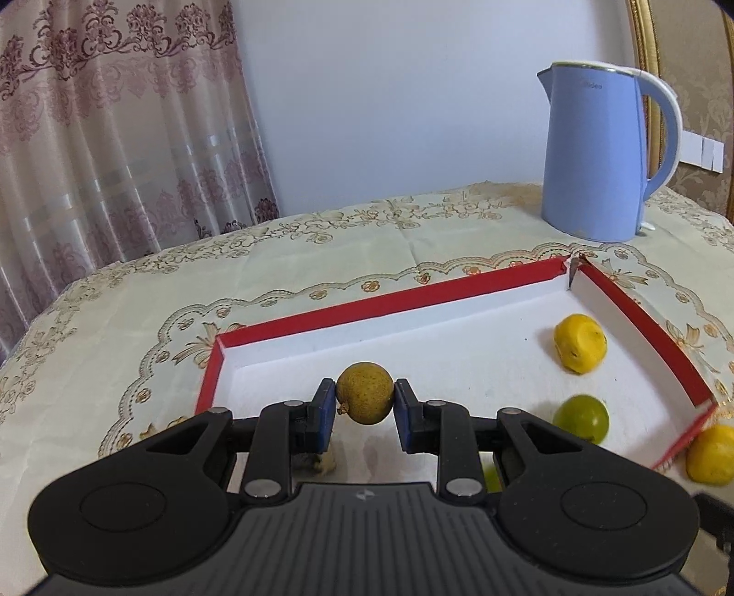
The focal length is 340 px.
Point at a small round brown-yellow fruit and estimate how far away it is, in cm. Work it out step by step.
Position in the image: (365, 388)
Endpoints: (365, 362), (365, 424)
Apparent size = 424 - 362 = 62 px
Real size ≈ 2.6 cm
Depth = focal length × real size / apparent size = 340 × 2.6 / 62 = 14.3 cm
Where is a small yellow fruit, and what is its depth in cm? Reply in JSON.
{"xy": [579, 340], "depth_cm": 19.8}
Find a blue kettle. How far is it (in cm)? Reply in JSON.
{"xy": [597, 187], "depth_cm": 32.9}
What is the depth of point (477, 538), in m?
0.046
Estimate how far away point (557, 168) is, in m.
0.364
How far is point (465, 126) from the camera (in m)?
0.918
